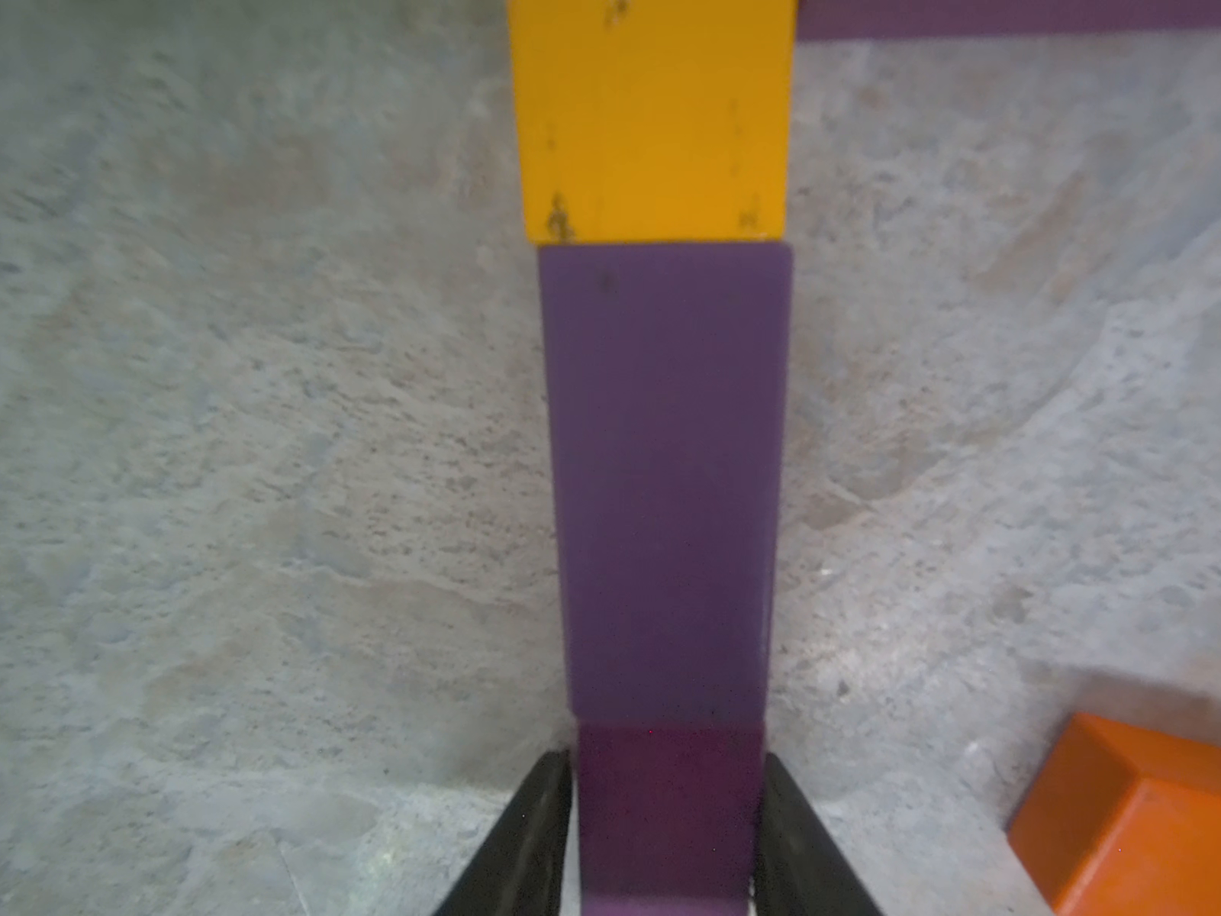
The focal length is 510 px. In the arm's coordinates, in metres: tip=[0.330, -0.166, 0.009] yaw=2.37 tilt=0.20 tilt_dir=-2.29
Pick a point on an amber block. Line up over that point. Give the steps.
Amber block: at (1155, 822)
Where the gripper would land: (660, 771)
Error right in the image ≈ 0.076 m
Error up in the image ≈ 0.007 m, ignoring height (the point only appears below the landing spot because of the viewpoint)
Image right, in the arm's axes = (cos(yaw), sin(yaw)) = (cos(2.37), sin(2.37)) = (-0.717, 0.697)
Image up, in the arm's axes = (-sin(yaw), cos(yaw)) = (-0.697, -0.717)
Move = error right · image right + error up · image up = 0.076 · (-0.717, 0.697) + 0.007 · (-0.697, -0.717) = (-0.059, 0.048) m
New position = tip + move = (0.330, -0.166) + (-0.059, 0.048) = (0.271, -0.118) m
Distance to move = √((-0.059)² + 0.048²) = 0.076 m
Lined up already (within 0.02 m)? 0.076 ≥ 0.02, so no
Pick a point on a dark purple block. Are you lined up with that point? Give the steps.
Dark purple block: at (667, 784)
Where the gripper would land: (660, 771)
Error right in the image ≈ 0.001 m
Error up in the image ≈ 0.012 m, ignoring height (the point only appears below the landing spot because of the viewpoint)
Image right, in the arm's axes = (cos(yaw), sin(yaw)) = (cos(2.37), sin(2.37)) = (-0.717, 0.697)
Image up, in the arm's axes = (-sin(yaw), cos(yaw)) = (-0.697, -0.717)
Move = error right · image right + error up · image up = 0.001 · (-0.717, 0.697) + 0.012 · (-0.697, -0.717) = (-0.009, -0.008) m
New position = tip + move = (0.330, -0.166) + (-0.009, -0.008) = (0.321, -0.174) m
Distance to move = √((-0.009)² + (-0.008)²) = 0.012 m
Lined up (within 0.02 m)? 0.012 < 0.02, so yes
